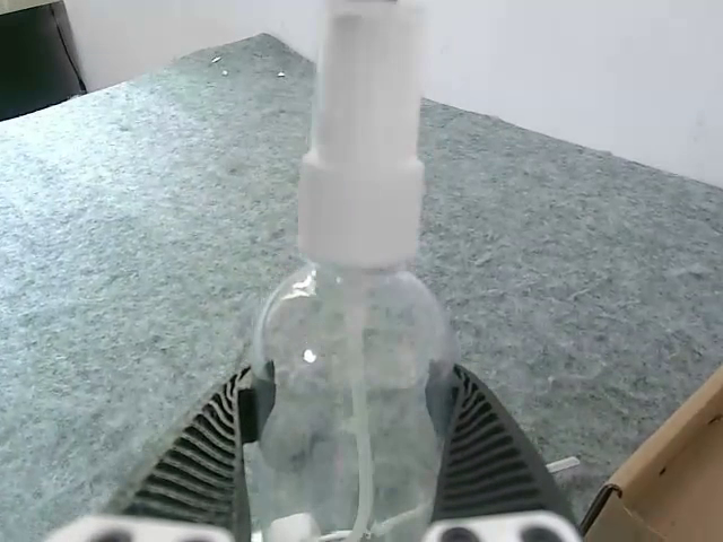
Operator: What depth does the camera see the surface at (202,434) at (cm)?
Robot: 9.6 cm, roughly.
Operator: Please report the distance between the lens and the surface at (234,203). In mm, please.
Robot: I'd estimate 352 mm.
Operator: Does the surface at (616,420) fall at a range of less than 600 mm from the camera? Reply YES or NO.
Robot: YES
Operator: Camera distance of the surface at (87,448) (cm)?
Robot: 22.9 cm, roughly.
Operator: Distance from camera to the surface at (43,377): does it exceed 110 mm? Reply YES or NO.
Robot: YES
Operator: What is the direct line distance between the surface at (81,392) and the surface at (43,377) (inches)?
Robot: It's about 1.0 in.
